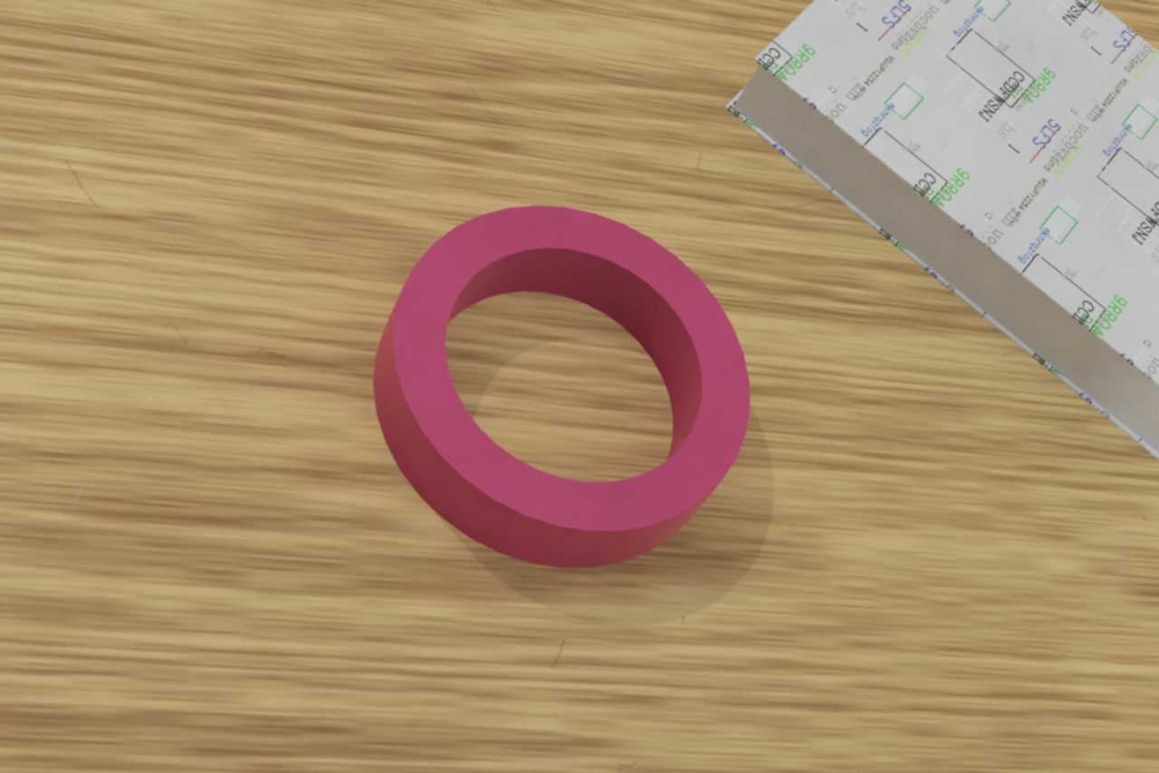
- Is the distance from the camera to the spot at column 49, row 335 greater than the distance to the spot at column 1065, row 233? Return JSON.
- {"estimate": false}
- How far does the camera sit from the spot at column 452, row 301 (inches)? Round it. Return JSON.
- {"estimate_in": 22}
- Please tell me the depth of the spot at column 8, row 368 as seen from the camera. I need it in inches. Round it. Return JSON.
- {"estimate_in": 21}
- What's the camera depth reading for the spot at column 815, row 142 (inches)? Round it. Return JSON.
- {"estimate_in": 26}
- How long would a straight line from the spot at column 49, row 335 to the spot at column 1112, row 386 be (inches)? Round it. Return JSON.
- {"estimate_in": 13}
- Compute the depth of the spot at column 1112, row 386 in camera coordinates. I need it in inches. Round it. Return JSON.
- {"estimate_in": 25}
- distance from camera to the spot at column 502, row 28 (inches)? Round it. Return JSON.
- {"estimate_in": 26}
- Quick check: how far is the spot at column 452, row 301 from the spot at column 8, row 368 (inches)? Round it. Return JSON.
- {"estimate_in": 5}
